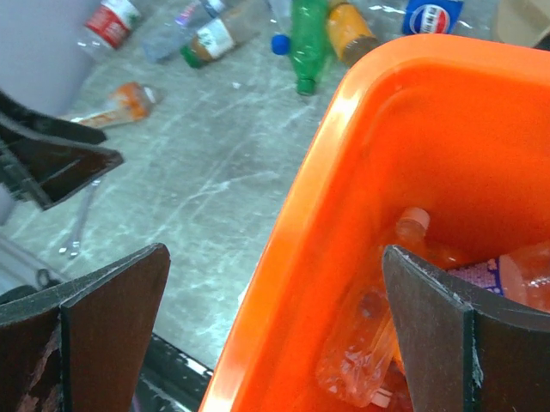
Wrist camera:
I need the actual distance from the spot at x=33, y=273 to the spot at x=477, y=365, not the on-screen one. Approx. 0.78 m.
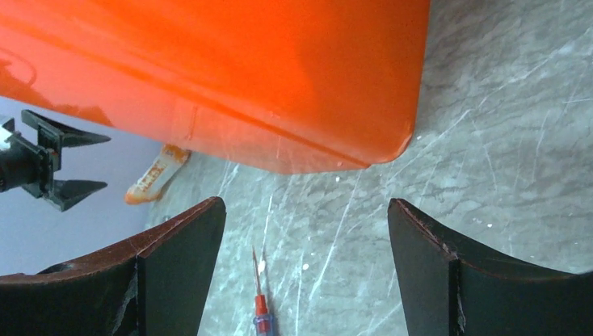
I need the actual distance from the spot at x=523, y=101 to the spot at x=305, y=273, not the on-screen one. Approx. 0.25 m.
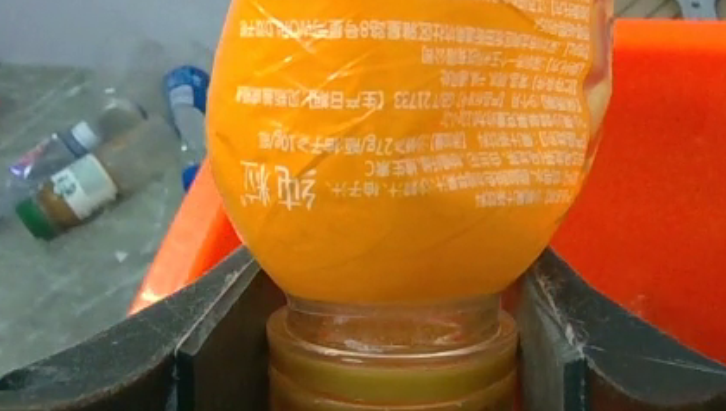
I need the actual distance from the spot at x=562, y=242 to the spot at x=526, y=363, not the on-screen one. Approx. 0.28 m.
